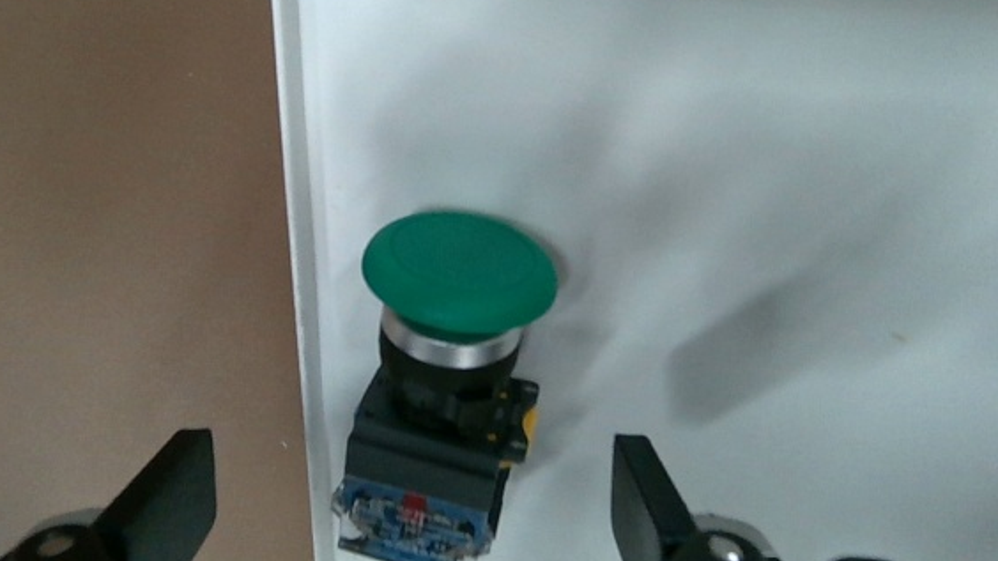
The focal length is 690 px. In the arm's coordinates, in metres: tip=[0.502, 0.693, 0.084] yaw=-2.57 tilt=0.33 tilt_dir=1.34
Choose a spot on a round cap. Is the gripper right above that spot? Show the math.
Round cap: at (462, 275)
Where the gripper would land: (449, 383)
Offset right in the image: about 0.001 m
Offset up in the image: about 0.027 m
Image right, in the arm's axes = (cos(yaw), sin(yaw)) = (cos(-2.57), sin(-2.57)) = (-0.841, -0.541)
Image up, in the arm's axes = (-sin(yaw), cos(yaw)) = (0.541, -0.841)
Move = offset right * image right + offset up * image up = 0.001 * (-0.841, -0.541) + 0.027 * (0.541, -0.841) = (0.014, -0.023) m
Goal = tip + move = (0.502, 0.693) + (0.014, -0.023) = (0.516, 0.670) m
Length of the move = sqrt(0.014^2 + (-0.023)^2) = 0.027 m
Lined up (within 0.02 m)? 0.027 >= 0.02, so no
